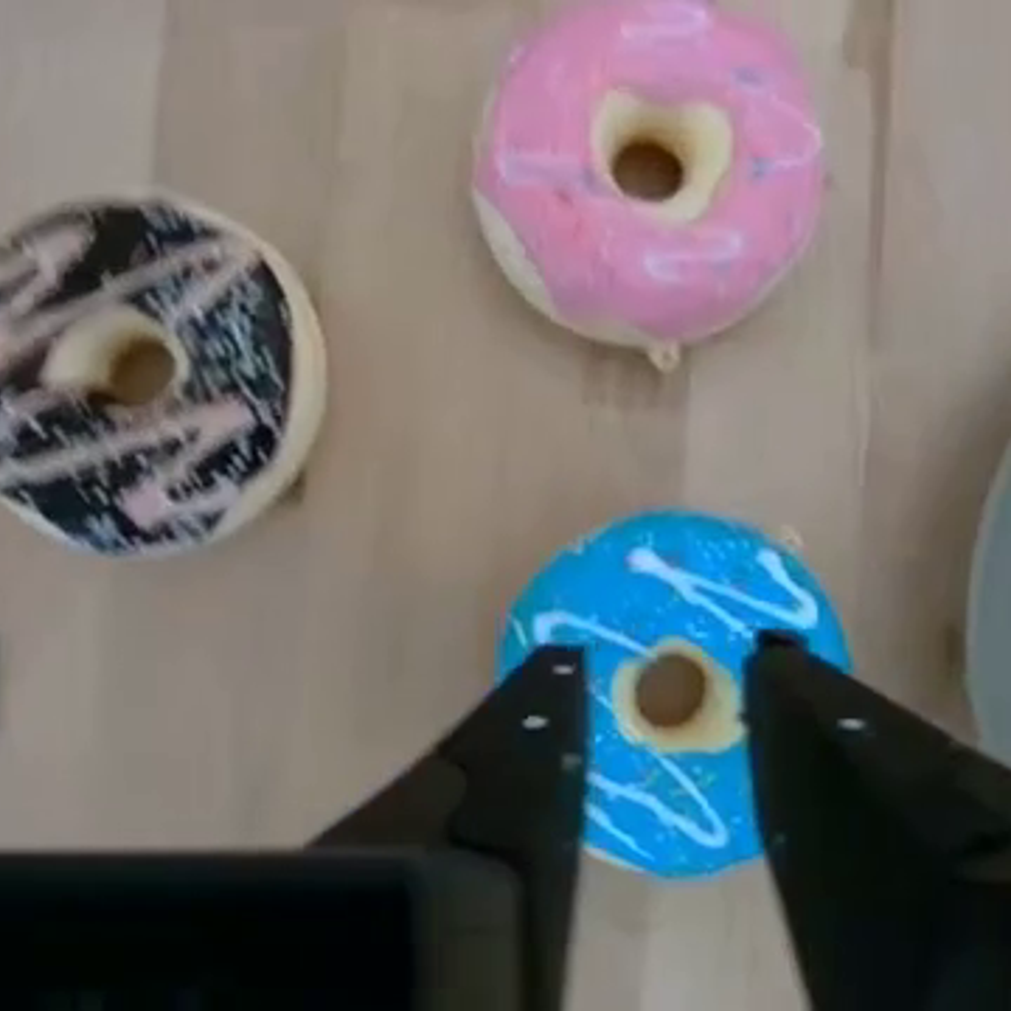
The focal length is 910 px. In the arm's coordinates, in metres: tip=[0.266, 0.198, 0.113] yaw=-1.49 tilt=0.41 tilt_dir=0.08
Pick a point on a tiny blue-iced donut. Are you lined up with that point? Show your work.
Tiny blue-iced donut: pixel (664, 591)
Where the gripper would land: (626, 610)
Offset right in the image ≈ 0.009 m
Offset up in the image ≈ 0.005 m
Image right, in the arm's axes = (cos(yaw), sin(yaw)) = (cos(-1.49), sin(-1.49)) = (0.081, -0.997)
Image up, in the arm's axes = (-sin(yaw), cos(yaw)) = (0.997, 0.081)
Move = offset right * image right + offset up * image up = 0.009 * (0.081, -0.997) + 0.005 * (0.997, 0.081) = (0.006, -0.009) m
Goal = tip + move = (0.266, 0.198) + (0.006, -0.009) = (0.272, 0.189) m
Distance to move = sqrt(0.006^2 + (-0.009)^2) = 0.011 m
Lined up (within 0.02 m)? 0.011 < 0.02, so yes
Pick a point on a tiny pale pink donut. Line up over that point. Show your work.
Tiny pale pink donut: pixel (644, 271)
Where the gripper would land: (626, 610)
Offset right in the image ≈ 0.004 m
Offset up in the image ≈ 0.076 m
Image right, in the arm's axes = (cos(yaw), sin(yaw)) = (cos(-1.49), sin(-1.49)) = (0.081, -0.997)
Image up, in the arm's axes = (-sin(yaw), cos(yaw)) = (0.997, 0.081)
Move = offset right * image right + offset up * image up = 0.004 * (0.081, -0.997) + 0.076 * (0.997, 0.081) = (0.076, 0.002) m
Goal = tip + move = (0.266, 0.198) + (0.076, 0.002) = (0.342, 0.200) m
Distance to move = sqrt(0.076^2 + 0.002^2) = 0.076 m
Lined up to begin with (within 0.02 m)? 0.076 >= 0.02, so no
